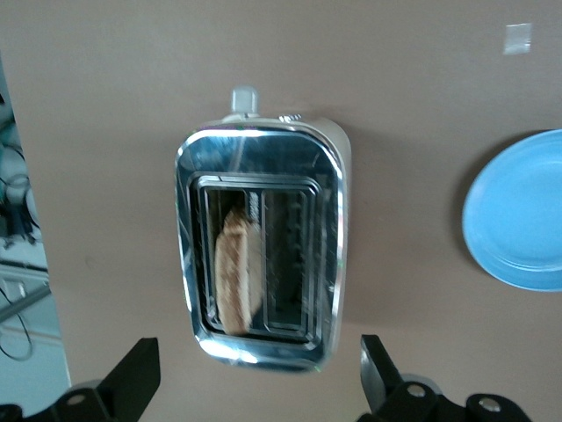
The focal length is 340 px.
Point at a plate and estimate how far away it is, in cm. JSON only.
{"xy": [512, 213], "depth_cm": 41.5}
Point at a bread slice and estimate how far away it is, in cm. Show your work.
Location: (239, 241)
Edges: (238, 208), (238, 334)
Size in pixels = 334 - 208 = 126 px
Actual size ~ 10.9 cm
Depth = focal length * actual size / size in pixels = 340 * 10.9 / 126 = 29.4 cm
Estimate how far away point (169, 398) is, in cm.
64.6
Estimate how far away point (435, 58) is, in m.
0.390
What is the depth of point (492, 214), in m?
0.419
